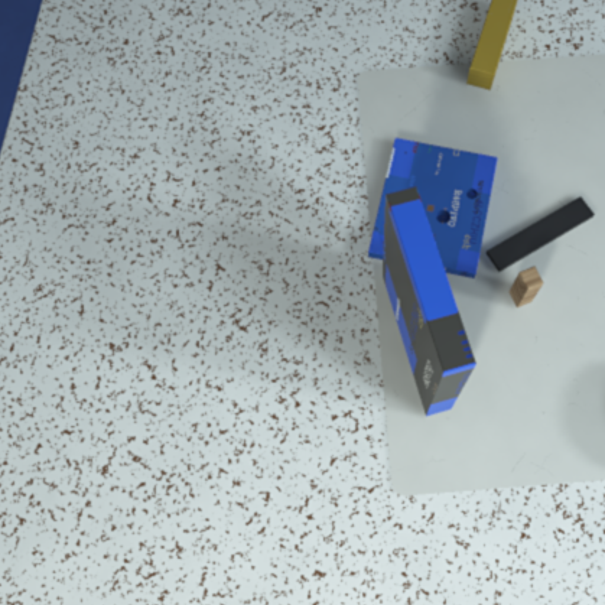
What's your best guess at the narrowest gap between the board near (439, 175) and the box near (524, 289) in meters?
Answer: 0.032 metres
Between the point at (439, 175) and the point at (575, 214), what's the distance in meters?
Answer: 0.126 metres
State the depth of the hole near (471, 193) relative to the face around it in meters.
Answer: 0.007 metres
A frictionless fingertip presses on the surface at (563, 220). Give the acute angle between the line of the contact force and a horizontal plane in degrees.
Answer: 89 degrees
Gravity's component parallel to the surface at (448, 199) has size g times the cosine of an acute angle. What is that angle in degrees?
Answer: 90 degrees
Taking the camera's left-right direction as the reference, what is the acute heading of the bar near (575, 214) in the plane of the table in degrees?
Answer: 30 degrees
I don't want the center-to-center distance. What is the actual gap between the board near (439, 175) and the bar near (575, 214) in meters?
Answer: 0.006 metres
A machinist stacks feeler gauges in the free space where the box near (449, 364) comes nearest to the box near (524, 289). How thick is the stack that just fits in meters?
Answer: 0.080 metres
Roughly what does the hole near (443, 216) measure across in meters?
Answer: 0.013 metres
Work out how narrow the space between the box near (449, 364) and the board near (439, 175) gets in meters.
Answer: 0.004 metres
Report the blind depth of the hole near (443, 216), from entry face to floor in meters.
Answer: 0.010 metres
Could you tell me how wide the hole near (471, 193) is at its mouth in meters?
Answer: 0.010 metres
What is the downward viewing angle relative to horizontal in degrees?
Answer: 72 degrees
